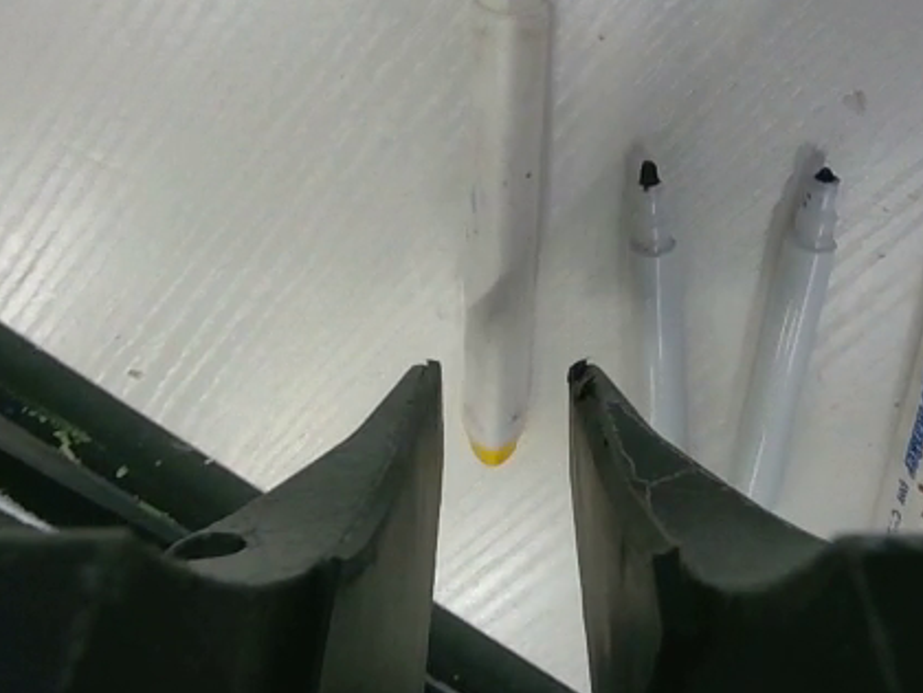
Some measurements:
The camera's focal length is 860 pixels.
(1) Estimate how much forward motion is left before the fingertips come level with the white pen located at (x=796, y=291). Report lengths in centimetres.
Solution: Roughly 1.6 centimetres.
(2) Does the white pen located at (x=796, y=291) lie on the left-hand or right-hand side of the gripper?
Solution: That's right.
